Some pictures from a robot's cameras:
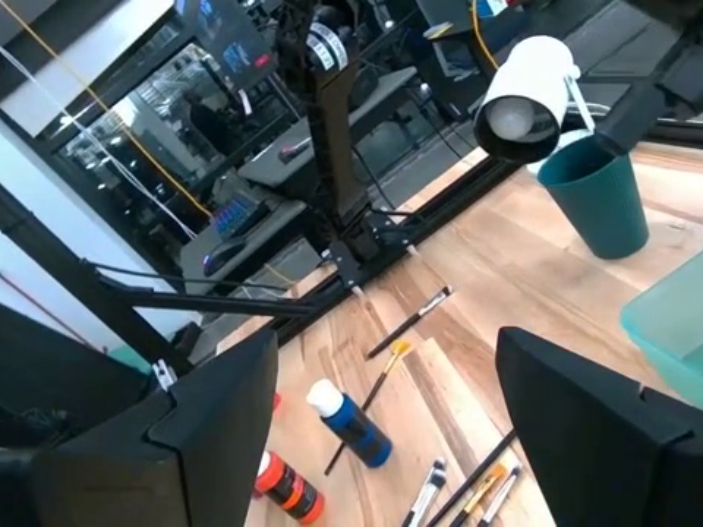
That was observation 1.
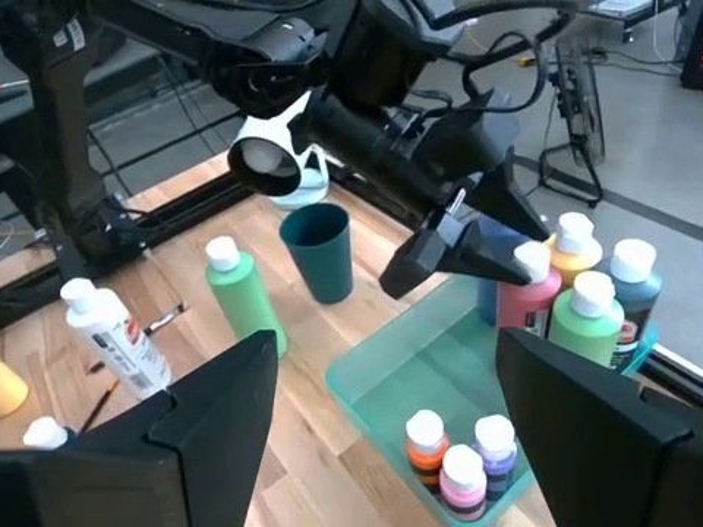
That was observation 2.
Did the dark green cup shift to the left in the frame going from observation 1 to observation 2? yes
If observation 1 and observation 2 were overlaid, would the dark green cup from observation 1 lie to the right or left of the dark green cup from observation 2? right
